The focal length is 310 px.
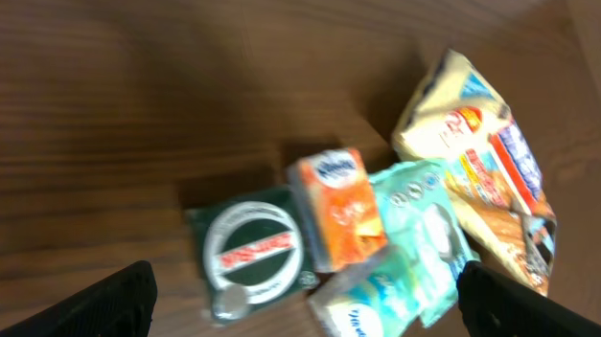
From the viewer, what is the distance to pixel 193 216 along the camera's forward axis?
166 mm

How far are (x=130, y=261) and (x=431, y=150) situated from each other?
8.50 inches

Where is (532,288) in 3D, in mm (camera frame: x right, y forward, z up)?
(182, 237, -94)

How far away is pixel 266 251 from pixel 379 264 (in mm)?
80

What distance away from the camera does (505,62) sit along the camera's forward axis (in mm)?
417

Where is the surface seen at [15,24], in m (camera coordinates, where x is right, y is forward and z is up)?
(-0.147, 0.162, 0.075)

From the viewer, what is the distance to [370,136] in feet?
0.872

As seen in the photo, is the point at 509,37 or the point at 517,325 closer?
the point at 517,325

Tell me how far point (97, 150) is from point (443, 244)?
0.766 feet

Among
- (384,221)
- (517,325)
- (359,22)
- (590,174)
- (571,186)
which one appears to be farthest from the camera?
(590,174)

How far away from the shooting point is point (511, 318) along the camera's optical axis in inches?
2.78

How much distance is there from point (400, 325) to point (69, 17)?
27.1 centimetres

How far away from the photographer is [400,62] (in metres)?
0.306

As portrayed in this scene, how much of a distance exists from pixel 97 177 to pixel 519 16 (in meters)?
0.588

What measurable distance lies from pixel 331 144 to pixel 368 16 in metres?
0.144

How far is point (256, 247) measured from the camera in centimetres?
17.2

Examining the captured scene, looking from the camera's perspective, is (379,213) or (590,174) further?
(590,174)

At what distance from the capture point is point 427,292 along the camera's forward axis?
0.221 metres

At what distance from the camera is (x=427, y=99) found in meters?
0.231

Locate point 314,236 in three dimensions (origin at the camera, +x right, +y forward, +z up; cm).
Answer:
(0.9, 19.2, -4.2)

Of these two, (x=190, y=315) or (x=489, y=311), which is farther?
(x=190, y=315)

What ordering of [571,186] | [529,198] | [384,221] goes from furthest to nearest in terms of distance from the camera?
[571,186] → [529,198] → [384,221]

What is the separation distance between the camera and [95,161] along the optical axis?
167 millimetres
